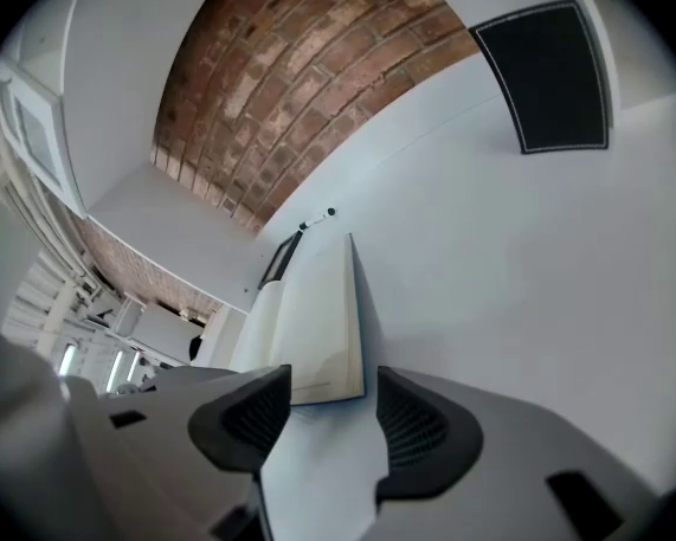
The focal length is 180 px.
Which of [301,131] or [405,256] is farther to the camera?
[301,131]

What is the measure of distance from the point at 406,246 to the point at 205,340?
1641 mm

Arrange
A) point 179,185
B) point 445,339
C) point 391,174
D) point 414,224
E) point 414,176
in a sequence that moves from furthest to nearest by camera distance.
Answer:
point 179,185, point 391,174, point 414,176, point 414,224, point 445,339

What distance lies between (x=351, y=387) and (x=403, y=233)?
0.497ft

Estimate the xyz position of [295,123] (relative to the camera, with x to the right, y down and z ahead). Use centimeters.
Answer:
(-9.7, -34.3, 34.9)

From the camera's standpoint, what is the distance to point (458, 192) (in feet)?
0.494

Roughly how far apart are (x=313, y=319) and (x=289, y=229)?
1.253ft

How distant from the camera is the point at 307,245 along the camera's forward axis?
374mm

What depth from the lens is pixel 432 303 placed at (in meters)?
0.117

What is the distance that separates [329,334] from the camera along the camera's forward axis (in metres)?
0.141

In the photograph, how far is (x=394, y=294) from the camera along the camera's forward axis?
146 millimetres

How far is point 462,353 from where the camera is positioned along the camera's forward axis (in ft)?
0.280

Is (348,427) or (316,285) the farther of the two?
(316,285)

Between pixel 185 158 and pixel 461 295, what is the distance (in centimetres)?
73.2

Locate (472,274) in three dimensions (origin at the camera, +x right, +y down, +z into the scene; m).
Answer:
(0.091, 0.001, 0.105)

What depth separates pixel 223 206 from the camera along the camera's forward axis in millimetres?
556

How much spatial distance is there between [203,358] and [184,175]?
3.435 feet

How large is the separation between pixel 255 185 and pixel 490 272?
1.907 ft

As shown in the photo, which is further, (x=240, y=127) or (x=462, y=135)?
(x=240, y=127)

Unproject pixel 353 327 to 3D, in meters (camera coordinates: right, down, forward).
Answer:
(0.013, 0.046, 0.142)

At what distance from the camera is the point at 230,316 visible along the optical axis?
0.883 metres

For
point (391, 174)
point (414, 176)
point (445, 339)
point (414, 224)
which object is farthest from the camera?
point (391, 174)

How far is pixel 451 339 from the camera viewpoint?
0.094m
